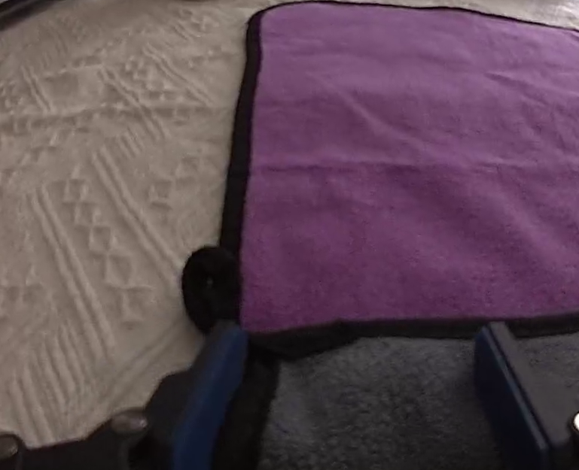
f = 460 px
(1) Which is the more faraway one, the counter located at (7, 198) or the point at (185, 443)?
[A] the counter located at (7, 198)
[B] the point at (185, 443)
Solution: A
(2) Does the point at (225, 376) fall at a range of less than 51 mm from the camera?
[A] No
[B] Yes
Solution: A
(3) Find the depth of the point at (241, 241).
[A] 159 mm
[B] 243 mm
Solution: A
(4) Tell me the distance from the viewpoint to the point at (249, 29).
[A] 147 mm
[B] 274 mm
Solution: B
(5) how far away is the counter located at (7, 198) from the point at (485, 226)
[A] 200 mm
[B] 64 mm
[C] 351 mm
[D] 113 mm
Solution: A
